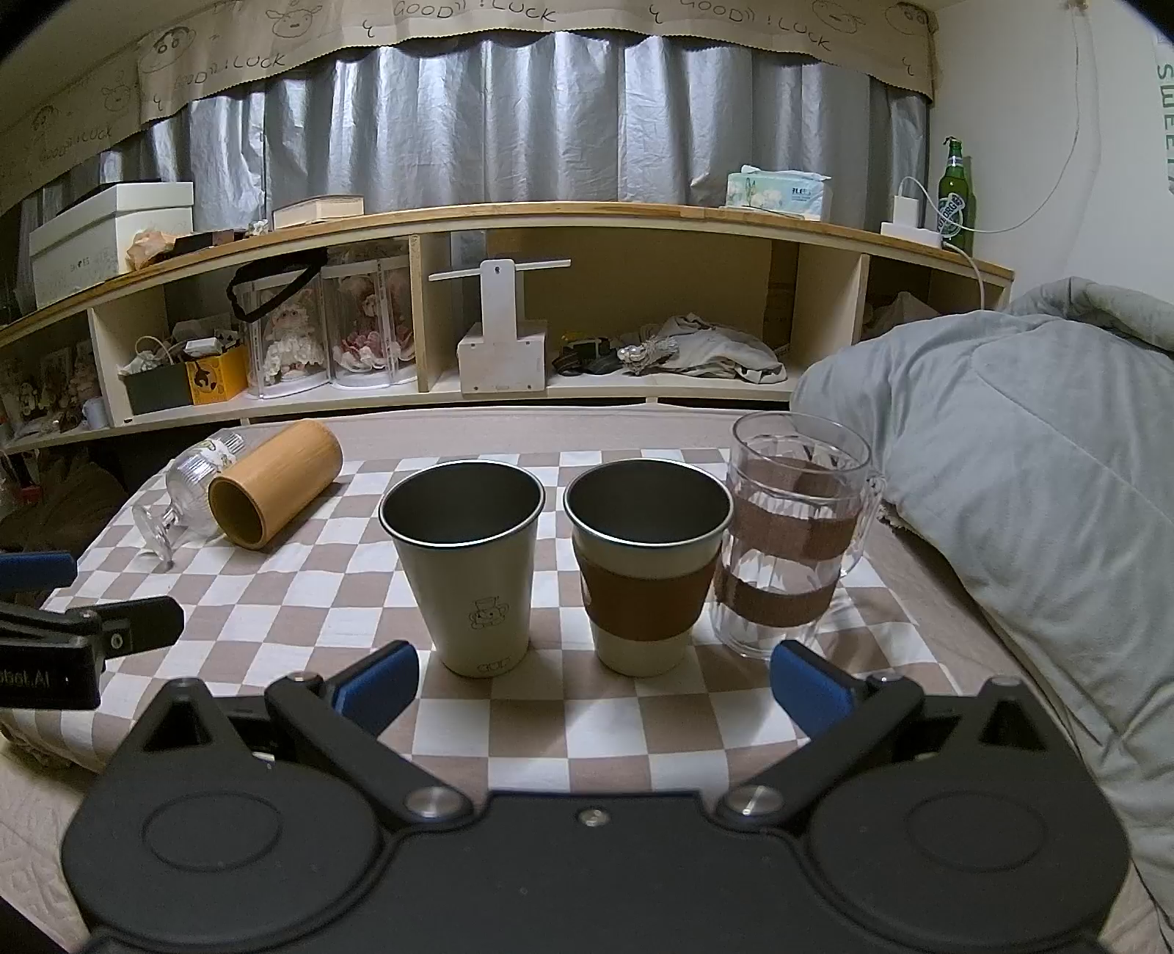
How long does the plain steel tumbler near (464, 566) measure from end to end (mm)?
around 118 mm

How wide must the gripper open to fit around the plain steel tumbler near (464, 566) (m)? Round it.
Somewhere near 0.07 m.

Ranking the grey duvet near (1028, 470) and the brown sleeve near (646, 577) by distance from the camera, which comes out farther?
The grey duvet is the more distant one.

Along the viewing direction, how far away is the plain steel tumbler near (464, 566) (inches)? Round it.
10 in or so.

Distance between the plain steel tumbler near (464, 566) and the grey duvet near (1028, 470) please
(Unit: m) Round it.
They're about 0.49 m apart.

